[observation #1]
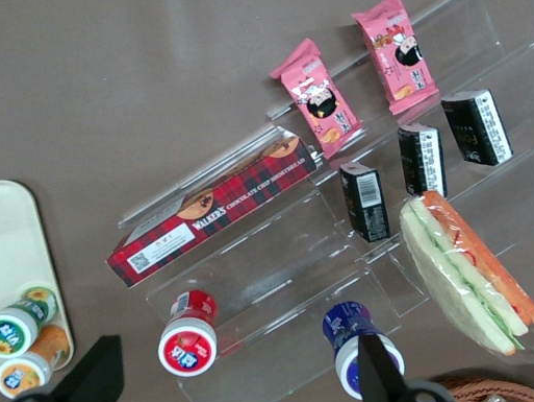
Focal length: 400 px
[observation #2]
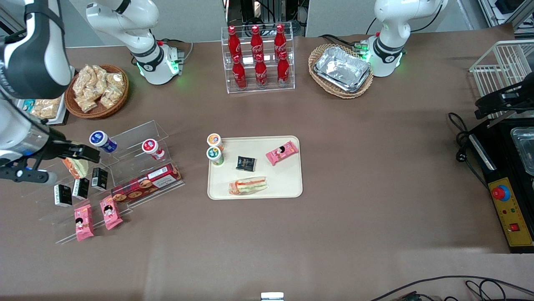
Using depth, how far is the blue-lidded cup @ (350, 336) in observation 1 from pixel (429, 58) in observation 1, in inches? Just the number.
14.4

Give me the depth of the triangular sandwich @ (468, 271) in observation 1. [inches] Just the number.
13.4

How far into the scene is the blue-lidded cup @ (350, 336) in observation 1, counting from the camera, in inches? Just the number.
13.7

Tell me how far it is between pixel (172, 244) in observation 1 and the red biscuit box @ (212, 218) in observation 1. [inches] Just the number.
1.9

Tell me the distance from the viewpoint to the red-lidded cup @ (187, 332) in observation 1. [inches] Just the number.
14.8

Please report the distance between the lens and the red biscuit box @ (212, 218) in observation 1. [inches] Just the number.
16.3

